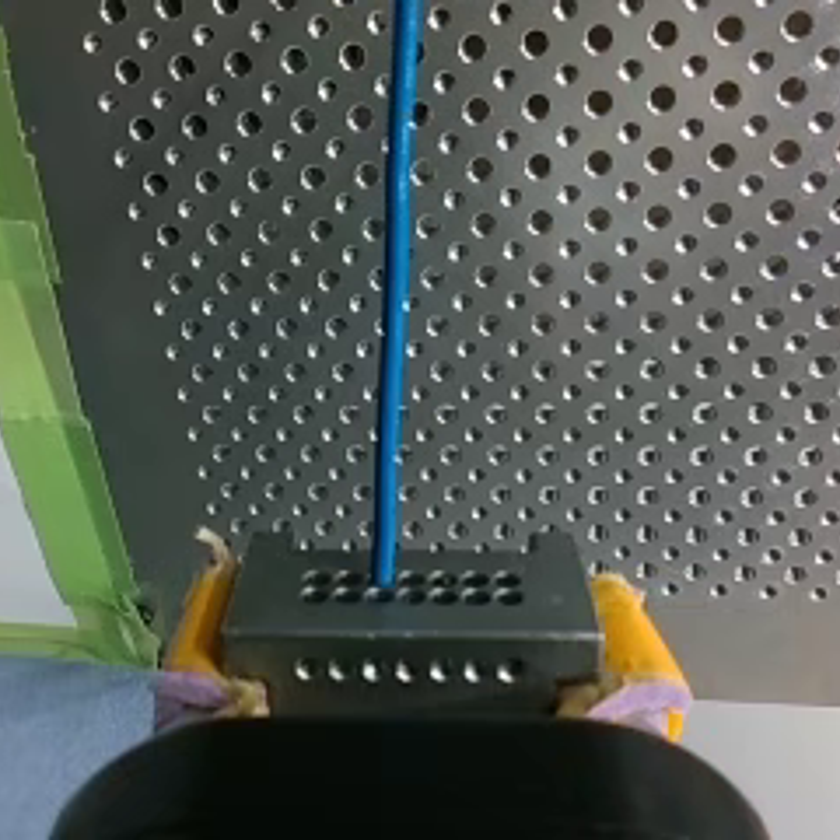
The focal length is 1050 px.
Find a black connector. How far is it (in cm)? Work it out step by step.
Position in the image: (407, 614)
Opposite edges: (222, 624), (596, 624)
Size in the image = 596 − 222 = 374 px
Physical size ≈ 4.1 cm
Distance = focal length × physical size / size in the image = 1050 × 4.1 / 374 = 11.5 cm
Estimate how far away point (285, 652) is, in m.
0.11
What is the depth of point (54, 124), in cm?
38.2
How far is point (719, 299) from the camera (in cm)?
37.9
